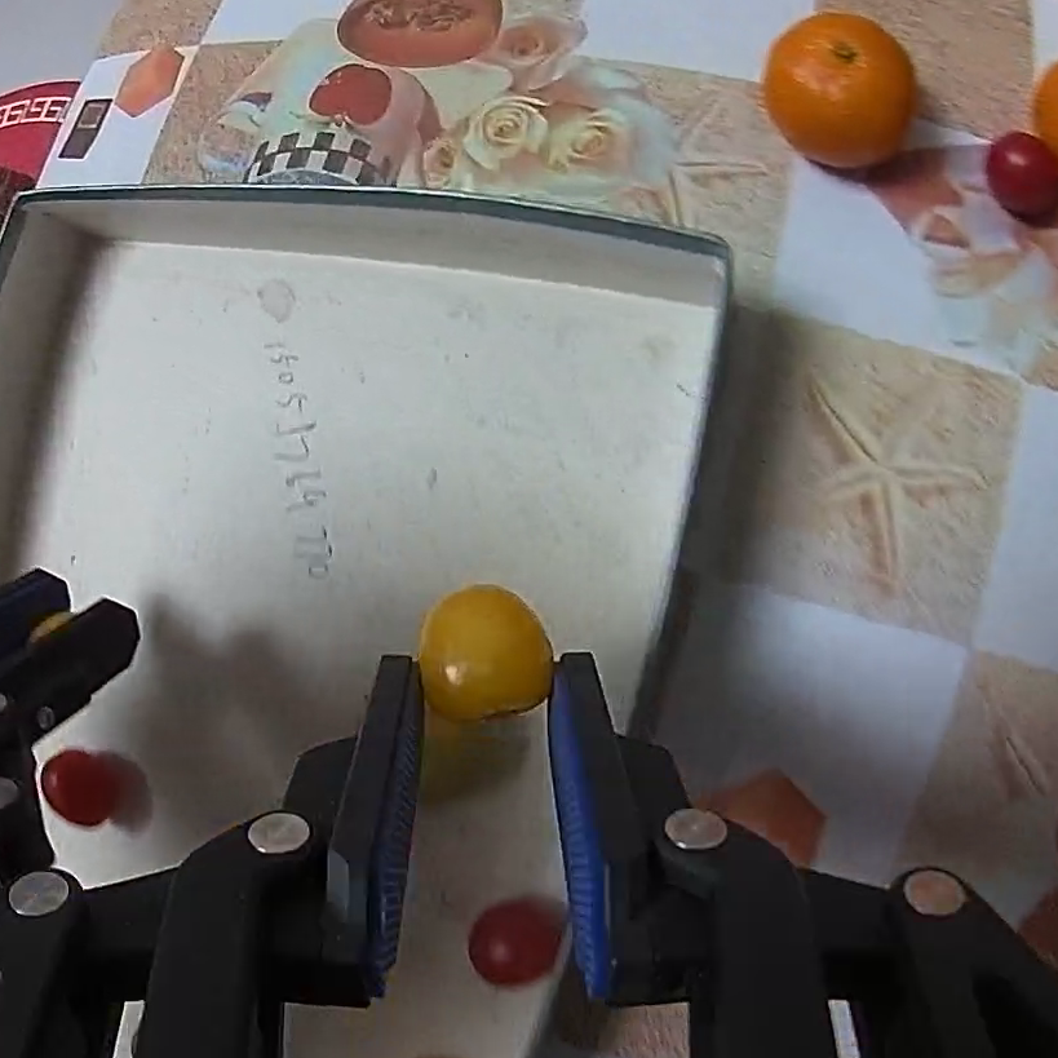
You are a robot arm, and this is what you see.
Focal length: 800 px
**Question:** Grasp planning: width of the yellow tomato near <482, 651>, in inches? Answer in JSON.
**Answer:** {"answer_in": 0.8}

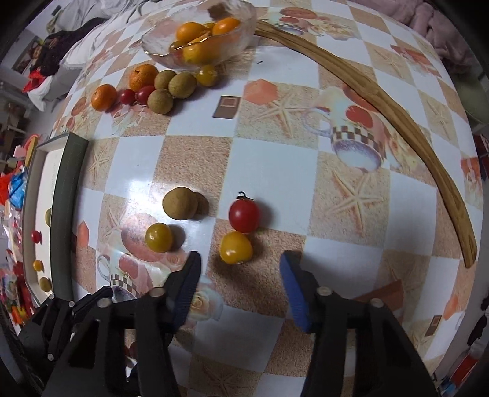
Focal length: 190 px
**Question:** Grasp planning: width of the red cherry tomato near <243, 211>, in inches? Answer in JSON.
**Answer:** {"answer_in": 0.8}

